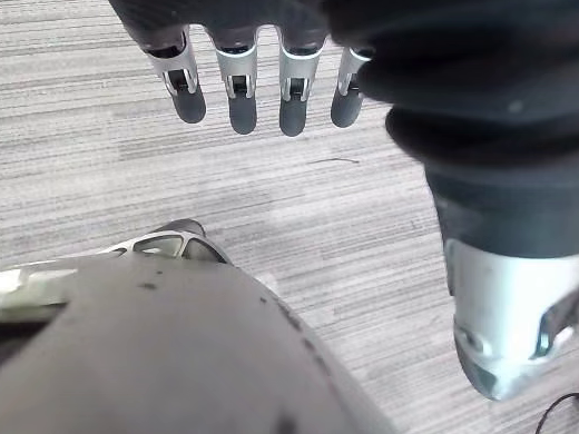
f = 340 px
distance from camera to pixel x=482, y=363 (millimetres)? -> Roughly 102 millimetres.
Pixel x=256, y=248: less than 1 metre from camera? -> Yes.
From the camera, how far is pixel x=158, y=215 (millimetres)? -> Roughly 502 millimetres.
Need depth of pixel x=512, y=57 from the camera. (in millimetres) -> Roughly 66 millimetres.
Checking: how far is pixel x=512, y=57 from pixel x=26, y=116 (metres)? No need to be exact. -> Roughly 0.60 metres.
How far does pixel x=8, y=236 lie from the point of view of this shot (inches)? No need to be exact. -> Roughly 18 inches.
